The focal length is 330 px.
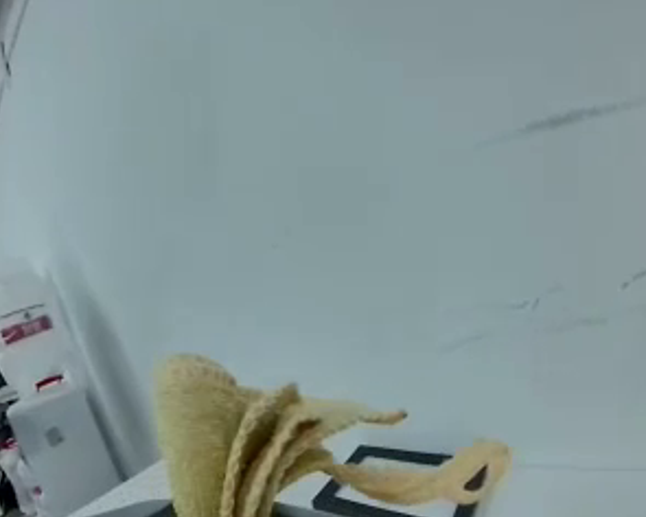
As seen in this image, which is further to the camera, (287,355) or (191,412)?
(287,355)

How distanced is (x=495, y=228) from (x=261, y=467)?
0.294m

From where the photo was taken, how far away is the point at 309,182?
0.388 m

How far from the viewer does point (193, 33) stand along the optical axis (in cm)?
43.6

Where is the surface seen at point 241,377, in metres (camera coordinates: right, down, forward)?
(-0.124, 0.189, 0.491)

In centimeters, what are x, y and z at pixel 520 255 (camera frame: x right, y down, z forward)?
(17.3, -0.8, 29.1)

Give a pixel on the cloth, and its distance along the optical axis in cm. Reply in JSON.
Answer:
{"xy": [224, 507], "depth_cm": 6.2}

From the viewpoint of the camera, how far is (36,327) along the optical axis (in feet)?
2.798

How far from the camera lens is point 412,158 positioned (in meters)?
0.329

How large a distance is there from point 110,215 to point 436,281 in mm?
657

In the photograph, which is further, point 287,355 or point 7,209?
point 7,209

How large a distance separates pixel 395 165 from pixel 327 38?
0.158 metres

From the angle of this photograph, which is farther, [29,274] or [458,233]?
[29,274]

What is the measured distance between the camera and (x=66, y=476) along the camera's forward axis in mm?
741

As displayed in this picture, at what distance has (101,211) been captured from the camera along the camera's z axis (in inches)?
25.81

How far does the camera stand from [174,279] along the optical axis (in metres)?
0.547

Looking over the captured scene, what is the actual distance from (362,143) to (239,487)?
0.338 meters

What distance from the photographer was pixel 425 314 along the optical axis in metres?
0.340
